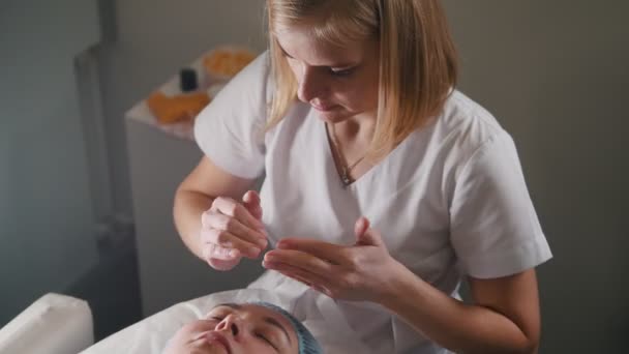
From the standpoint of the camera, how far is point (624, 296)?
5.62ft

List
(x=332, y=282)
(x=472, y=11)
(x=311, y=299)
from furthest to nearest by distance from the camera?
(x=472, y=11) > (x=311, y=299) > (x=332, y=282)

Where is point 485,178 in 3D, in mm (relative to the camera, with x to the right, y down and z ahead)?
(227, 2, 1131)

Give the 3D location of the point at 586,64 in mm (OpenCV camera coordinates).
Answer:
(487, -201, 1531)

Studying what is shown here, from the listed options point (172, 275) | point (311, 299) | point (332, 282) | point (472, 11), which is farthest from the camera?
point (172, 275)

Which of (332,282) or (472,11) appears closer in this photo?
(332,282)

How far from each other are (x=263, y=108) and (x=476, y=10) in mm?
515

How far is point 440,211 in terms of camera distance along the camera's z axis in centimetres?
119

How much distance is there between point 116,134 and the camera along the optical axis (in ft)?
7.02

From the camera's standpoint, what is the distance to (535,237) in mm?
1168

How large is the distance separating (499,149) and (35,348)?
685 millimetres

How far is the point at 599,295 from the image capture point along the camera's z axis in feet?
5.72

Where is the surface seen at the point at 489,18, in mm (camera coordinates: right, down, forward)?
(323, -292, 1572)

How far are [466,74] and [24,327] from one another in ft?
3.05

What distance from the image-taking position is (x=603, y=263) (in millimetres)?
1699

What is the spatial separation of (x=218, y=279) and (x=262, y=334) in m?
0.71

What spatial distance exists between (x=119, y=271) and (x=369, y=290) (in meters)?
1.27

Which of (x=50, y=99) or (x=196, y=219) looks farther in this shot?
(x=50, y=99)

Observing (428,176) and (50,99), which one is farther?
(50,99)

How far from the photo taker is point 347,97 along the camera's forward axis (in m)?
1.09

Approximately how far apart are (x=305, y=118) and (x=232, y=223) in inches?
9.2

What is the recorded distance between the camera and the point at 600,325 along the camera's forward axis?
178cm

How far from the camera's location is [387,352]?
1271 mm
